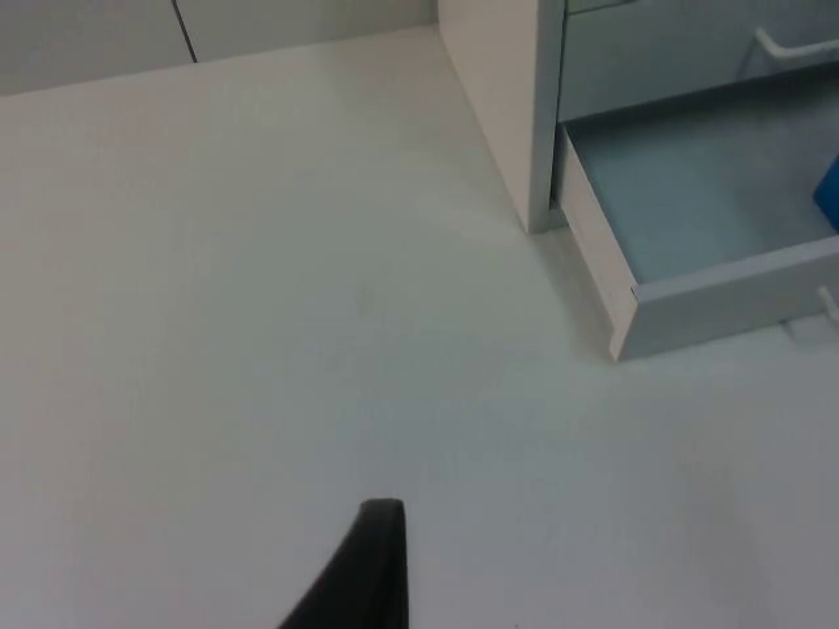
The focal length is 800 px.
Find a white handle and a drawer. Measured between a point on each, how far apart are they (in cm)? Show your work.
White handle: at (776, 51), depth ≈ 48.0 cm
Drawer: at (705, 241), depth ≈ 55.0 cm
Difference in the image plane ≈ 10.6 cm
Depth difference = 55.0 − 48.0 = 7.0 cm
Total distance = √(difference in the image plane² + depth difference²) = √(10.6² + 7.0²) = 12.7 cm
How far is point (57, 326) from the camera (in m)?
0.564
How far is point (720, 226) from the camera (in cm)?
55.7
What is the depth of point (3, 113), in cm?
71.1
